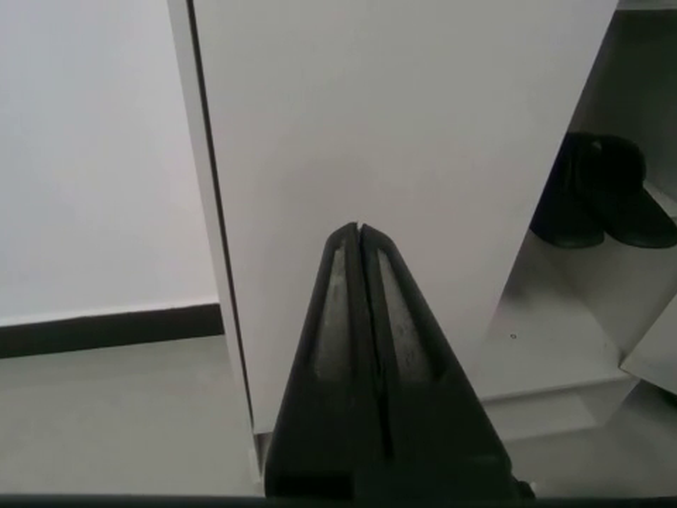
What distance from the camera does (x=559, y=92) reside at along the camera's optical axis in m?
0.34

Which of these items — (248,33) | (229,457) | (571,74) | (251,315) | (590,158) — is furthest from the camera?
(229,457)

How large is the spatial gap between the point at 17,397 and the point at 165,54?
631 mm

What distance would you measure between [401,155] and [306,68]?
9.8cm

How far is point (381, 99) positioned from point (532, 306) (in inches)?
22.35

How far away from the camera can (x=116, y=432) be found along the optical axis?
73.0 cm

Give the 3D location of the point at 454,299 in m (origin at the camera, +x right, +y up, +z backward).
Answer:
(0.117, -0.046, -0.470)

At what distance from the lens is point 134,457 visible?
705mm

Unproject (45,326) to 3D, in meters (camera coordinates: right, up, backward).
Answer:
(-0.512, -0.127, -0.781)

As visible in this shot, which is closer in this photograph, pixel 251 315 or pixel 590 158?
pixel 251 315

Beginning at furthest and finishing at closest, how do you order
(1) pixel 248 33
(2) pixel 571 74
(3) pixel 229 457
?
(3) pixel 229 457, (2) pixel 571 74, (1) pixel 248 33

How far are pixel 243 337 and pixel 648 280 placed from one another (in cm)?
55.3

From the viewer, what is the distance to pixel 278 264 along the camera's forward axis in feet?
1.26

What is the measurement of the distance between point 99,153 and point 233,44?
1.443ft

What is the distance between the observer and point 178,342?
0.86 meters

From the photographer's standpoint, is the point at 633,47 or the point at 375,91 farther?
the point at 633,47

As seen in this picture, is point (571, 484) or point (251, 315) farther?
point (571, 484)

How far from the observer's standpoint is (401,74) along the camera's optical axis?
11.90 inches

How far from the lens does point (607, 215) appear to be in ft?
1.75

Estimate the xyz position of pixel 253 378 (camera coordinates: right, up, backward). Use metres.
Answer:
(-0.091, -0.132, -0.483)

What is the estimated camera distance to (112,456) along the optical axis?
704 millimetres

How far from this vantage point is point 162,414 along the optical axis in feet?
2.48

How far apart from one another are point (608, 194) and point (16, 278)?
86.6 centimetres
